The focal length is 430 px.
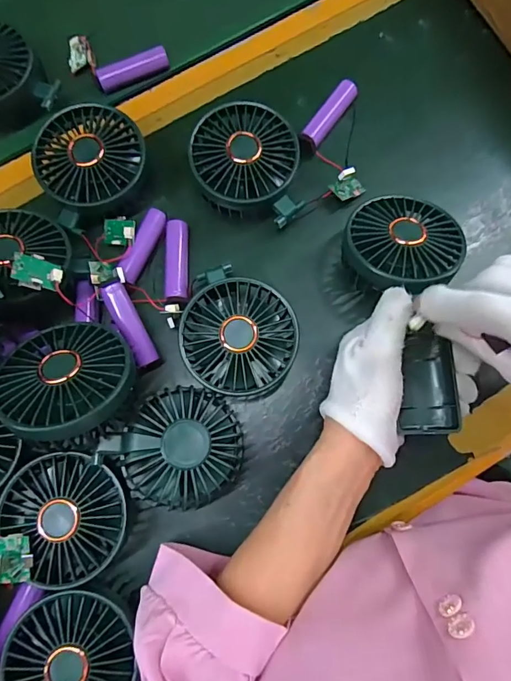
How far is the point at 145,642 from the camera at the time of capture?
0.250 metres

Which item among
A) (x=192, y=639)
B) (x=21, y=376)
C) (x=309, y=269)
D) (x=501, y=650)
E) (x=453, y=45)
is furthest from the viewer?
(x=453, y=45)

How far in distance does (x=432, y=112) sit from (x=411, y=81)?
0.037 m

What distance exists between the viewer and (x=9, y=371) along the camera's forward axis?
0.286 m

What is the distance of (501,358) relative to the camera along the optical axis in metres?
0.259

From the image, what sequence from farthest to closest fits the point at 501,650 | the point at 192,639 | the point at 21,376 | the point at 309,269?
the point at 309,269
the point at 21,376
the point at 192,639
the point at 501,650

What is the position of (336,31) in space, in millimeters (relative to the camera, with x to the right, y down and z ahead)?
(76, -291, 406)

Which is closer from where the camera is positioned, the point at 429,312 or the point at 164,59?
the point at 429,312

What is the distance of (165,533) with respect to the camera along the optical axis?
1.108 feet

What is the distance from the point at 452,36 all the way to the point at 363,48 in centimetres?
8.9

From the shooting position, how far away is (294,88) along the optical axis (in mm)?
396

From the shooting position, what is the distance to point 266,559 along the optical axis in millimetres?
272

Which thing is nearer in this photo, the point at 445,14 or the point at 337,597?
the point at 337,597

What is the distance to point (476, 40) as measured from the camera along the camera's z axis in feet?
1.346

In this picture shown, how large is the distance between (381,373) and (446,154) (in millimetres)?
242

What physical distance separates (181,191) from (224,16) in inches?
15.94

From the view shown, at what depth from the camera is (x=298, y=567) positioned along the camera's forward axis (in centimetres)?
26.9

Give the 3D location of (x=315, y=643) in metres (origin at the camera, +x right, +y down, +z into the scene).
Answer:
(0.033, 0.167, 0.238)

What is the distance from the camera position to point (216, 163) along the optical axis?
0.339 meters

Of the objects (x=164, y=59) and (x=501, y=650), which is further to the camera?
(x=164, y=59)

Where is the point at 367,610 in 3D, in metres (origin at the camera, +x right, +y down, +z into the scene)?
(0.063, 0.152, 0.242)

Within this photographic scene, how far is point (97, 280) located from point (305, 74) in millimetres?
271

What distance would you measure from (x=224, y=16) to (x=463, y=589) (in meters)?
0.728
